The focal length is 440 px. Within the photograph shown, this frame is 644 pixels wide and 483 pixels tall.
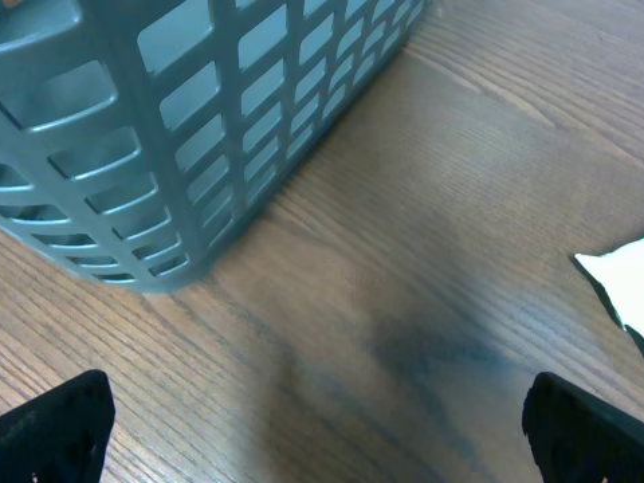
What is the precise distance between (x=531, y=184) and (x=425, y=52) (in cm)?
14.0

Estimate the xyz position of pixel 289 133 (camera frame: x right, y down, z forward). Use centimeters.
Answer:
(-1.7, -5.4, 22.0)

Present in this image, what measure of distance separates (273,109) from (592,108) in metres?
0.275

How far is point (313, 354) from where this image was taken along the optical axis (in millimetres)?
234

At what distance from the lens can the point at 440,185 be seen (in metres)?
0.292

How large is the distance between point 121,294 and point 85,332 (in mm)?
27

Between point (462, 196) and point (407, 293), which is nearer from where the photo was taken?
point (407, 293)

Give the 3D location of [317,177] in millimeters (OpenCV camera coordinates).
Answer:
(-3, -42, 288)

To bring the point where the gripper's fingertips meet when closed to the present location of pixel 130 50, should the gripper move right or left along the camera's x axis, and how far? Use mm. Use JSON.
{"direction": "left", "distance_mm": 41}

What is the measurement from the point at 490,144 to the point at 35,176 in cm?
28.3

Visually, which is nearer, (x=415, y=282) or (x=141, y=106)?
(x=141, y=106)

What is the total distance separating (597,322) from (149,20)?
27.0 centimetres

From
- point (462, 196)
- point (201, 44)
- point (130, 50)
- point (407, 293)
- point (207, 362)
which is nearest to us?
point (130, 50)

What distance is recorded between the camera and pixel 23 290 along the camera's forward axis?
241 millimetres

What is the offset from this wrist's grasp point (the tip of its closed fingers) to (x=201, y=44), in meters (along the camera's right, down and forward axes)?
(-0.030, -0.087, 0.022)

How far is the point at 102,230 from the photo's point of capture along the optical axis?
152 mm

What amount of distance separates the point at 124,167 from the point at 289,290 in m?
0.141

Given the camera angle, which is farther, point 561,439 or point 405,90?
point 405,90

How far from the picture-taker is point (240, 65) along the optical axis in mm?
149

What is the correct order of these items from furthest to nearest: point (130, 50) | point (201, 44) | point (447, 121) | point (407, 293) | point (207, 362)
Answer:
point (447, 121)
point (407, 293)
point (207, 362)
point (201, 44)
point (130, 50)

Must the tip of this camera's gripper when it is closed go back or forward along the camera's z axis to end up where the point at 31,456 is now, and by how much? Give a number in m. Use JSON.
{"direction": "back", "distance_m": 0.022}

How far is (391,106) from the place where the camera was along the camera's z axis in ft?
1.059

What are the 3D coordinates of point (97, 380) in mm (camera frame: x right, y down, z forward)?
(-51, 32, 98)

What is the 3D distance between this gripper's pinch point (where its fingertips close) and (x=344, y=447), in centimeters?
13.7

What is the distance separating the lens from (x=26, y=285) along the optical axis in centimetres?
24.2

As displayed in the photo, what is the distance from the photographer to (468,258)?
10.51 inches

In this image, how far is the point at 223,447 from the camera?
211mm
